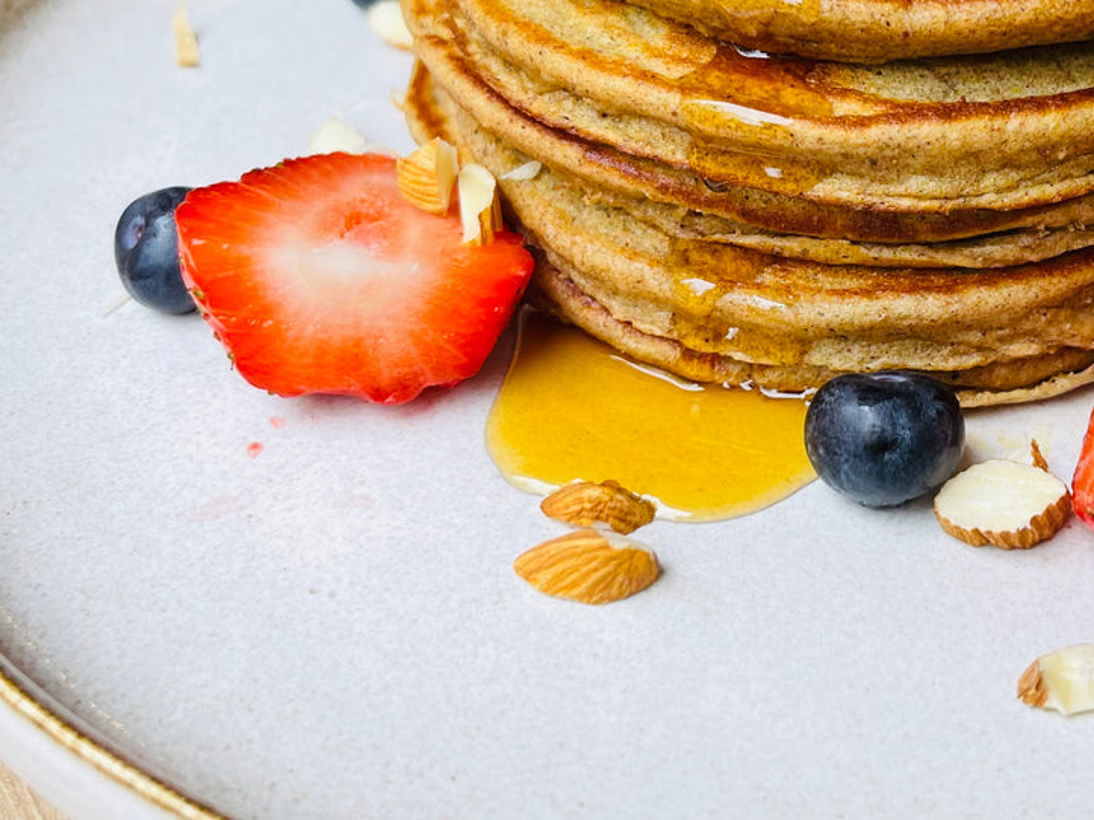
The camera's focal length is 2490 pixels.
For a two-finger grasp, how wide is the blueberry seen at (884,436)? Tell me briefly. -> Something like 1.6 cm.
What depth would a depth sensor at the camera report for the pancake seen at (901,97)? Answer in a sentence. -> The camera is 25.6 cm from the pancake seen at (901,97).
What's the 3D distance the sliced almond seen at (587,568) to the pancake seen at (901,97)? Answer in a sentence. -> I get 5.7 cm.
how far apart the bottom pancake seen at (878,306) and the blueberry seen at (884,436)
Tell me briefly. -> Around 1.7 cm.
